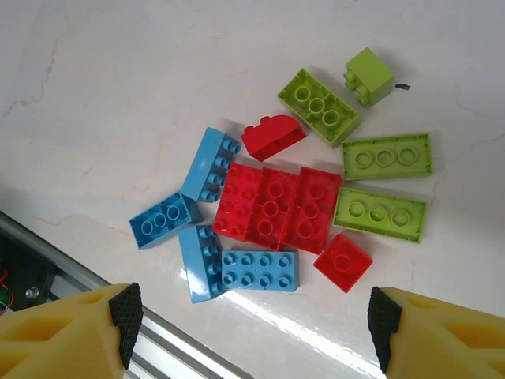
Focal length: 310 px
> Mirror this picture across its vertical midline: is the lime green brick at [368, 76] now left or right of centre?
left
> If you cropped rows off the top of the photo one at a time, which of the lime green brick at [368, 76] or the curved red plastic brick at [342, 262] would disappear first?
the lime green brick
> If x were measured rightward from the left edge, which of the lime green brick at [368, 76] and the image centre would have the higher x, the centre or the object?
the object
